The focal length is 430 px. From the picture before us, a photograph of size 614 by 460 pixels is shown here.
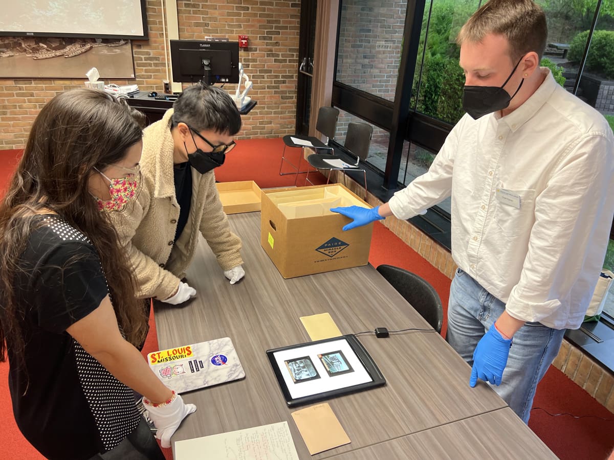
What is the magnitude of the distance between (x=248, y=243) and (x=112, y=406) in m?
1.09

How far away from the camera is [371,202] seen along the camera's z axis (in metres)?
4.35

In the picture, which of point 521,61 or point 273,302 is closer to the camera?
point 521,61

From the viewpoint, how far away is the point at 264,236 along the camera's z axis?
205 cm

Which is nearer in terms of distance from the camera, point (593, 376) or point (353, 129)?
point (593, 376)

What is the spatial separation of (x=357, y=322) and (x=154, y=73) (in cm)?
533

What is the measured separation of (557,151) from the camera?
48.6 inches

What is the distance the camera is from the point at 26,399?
1.06 m

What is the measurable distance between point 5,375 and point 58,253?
2004 millimetres

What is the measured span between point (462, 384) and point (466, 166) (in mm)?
747

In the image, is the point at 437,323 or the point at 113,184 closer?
the point at 113,184

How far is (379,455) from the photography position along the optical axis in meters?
1.14

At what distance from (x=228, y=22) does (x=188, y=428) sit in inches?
230

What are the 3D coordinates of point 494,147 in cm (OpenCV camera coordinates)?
(62, -28, 143)

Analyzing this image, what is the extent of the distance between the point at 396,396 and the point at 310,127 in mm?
4708

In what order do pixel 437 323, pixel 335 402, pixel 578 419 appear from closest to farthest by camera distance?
1. pixel 335 402
2. pixel 437 323
3. pixel 578 419

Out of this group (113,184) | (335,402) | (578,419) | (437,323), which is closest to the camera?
(113,184)

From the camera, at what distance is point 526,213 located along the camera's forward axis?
1.34 metres

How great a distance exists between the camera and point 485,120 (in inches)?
58.7

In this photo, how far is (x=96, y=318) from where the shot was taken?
3.05 ft

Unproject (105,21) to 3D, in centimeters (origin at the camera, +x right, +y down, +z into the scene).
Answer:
(-249, -257, 527)

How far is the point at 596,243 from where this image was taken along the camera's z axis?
1298mm

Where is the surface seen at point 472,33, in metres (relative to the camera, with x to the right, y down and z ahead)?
(0.49, -0.58, 1.27)
